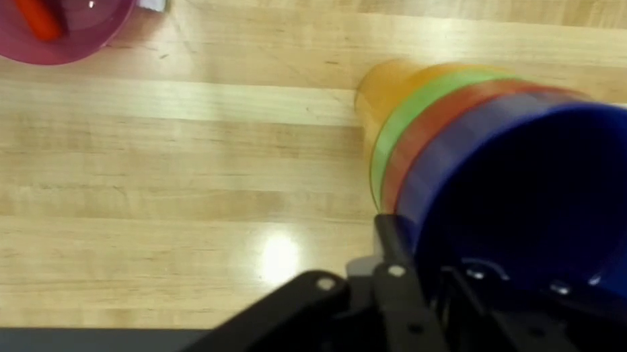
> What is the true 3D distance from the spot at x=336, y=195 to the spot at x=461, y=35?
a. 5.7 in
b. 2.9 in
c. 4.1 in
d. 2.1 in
a.
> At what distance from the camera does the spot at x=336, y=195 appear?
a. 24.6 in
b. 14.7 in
b.
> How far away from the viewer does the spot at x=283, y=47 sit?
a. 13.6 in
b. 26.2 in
a.
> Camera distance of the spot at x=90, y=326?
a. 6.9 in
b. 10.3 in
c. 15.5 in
c.
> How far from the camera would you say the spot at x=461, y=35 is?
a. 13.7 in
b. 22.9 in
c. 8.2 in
a.
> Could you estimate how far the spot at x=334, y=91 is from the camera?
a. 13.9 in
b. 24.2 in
a.
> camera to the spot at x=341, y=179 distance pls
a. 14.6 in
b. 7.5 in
a.
